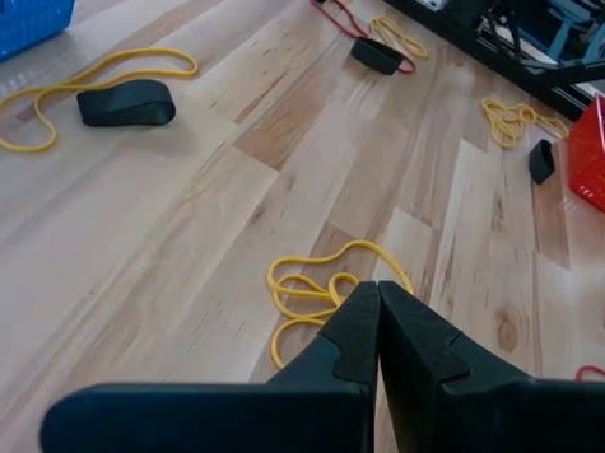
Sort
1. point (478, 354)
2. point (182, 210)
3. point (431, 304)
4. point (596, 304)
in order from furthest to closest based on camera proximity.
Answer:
point (596, 304), point (431, 304), point (182, 210), point (478, 354)

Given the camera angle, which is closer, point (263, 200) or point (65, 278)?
point (65, 278)

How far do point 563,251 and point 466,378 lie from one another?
376mm

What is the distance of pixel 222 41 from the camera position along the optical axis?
1.180 feet

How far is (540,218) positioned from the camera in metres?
0.380

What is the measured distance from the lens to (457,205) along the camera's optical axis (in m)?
0.344

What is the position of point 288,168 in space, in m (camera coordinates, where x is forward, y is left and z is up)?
(0.300, 0.009, 0.042)

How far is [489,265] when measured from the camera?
0.316 m

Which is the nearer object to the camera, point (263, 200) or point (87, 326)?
point (87, 326)

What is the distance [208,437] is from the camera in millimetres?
37

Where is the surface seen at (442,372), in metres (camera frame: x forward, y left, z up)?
(0.059, -0.021, -0.021)

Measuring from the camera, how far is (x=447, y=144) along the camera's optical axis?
393 mm

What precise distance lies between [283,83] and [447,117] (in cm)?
18.3

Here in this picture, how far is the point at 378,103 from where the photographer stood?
15.40 inches

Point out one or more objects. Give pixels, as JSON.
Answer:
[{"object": "yellow rubber band", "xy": [313, 288]}]

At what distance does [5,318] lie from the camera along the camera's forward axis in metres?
0.190

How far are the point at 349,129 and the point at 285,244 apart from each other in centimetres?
14.1

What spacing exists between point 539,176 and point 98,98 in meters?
0.400
